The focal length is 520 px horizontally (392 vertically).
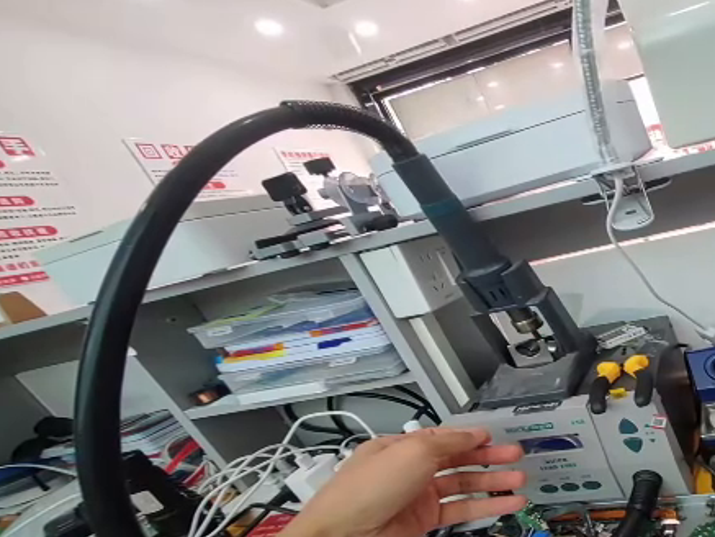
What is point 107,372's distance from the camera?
33.3cm

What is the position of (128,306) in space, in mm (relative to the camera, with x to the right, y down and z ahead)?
(-104, 28, 341)

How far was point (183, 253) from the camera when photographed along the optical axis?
619 mm

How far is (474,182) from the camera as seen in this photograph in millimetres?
453

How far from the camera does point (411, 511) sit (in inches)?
12.46

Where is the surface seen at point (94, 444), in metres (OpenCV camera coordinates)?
(-0.118, 0.116, 0.327)

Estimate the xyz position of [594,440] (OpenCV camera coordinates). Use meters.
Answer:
(0.167, 0.174, 0.359)

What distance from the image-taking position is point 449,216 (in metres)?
0.418

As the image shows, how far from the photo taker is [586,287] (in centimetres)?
62.0

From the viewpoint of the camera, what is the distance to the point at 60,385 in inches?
46.75

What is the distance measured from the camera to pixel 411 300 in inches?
19.95

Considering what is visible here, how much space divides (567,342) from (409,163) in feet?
0.748

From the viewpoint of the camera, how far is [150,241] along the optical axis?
345 mm
